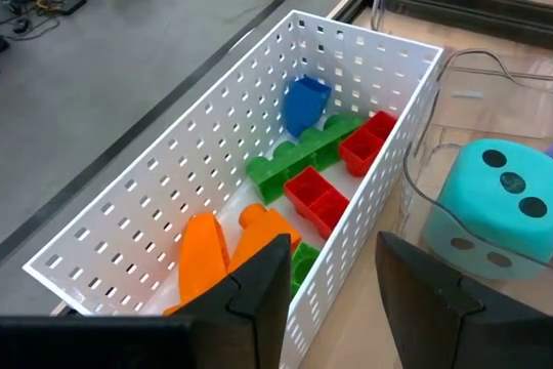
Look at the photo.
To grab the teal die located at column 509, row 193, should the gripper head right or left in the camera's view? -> right
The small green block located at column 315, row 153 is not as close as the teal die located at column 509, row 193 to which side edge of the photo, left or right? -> right
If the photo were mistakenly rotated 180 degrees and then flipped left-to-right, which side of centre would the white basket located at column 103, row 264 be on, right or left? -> left
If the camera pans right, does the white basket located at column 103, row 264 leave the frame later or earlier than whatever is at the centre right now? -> earlier
